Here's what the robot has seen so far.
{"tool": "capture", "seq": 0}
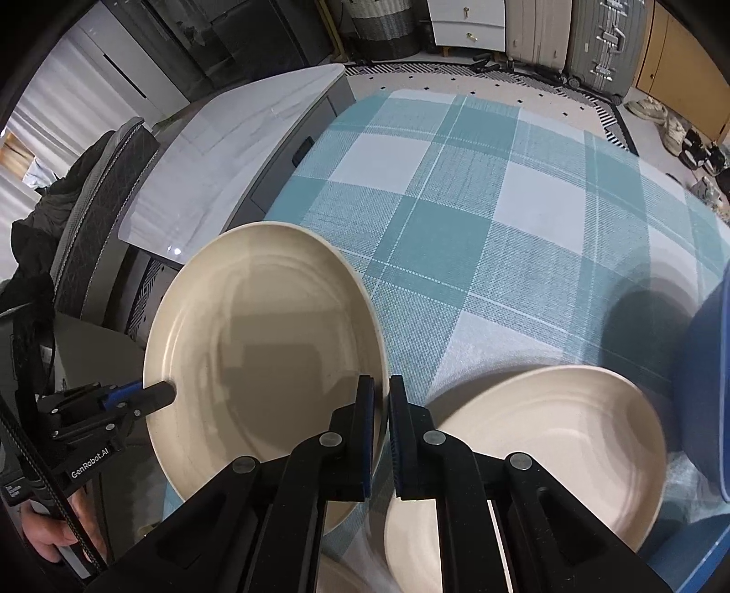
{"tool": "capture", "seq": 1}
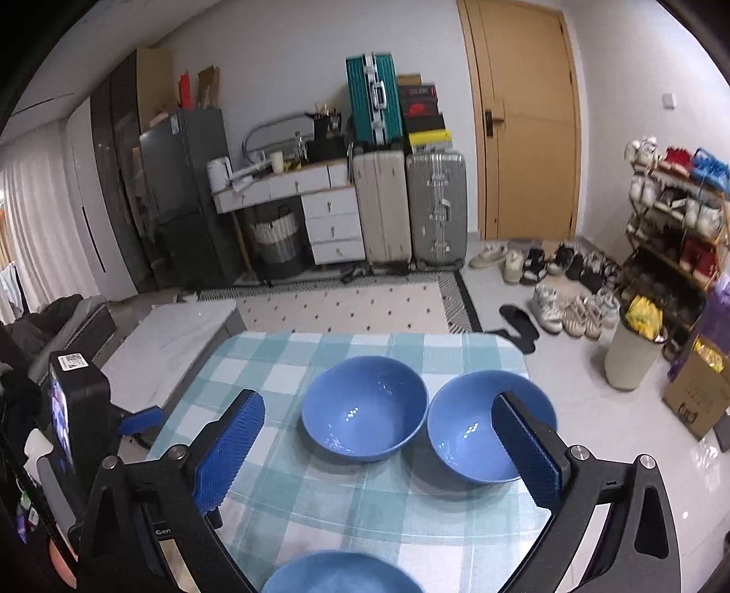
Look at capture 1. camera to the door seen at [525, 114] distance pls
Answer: 146.1 centimeters
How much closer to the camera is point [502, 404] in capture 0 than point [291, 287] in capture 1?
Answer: 165.5 centimeters
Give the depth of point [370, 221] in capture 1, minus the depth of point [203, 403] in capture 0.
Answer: 145.9 centimeters
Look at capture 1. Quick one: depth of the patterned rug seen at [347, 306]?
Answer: 152.7 centimeters
